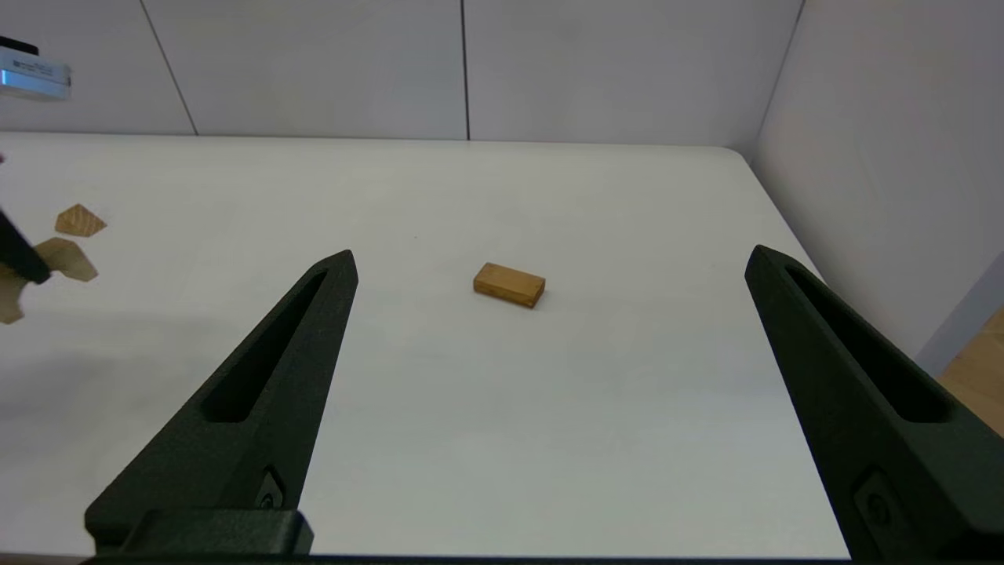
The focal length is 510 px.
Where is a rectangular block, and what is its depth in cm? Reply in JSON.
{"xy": [509, 285], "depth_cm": 44.5}
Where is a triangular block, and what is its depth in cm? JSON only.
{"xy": [78, 221], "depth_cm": 53.9}
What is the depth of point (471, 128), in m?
0.696
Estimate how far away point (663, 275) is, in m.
0.478
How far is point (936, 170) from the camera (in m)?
0.391
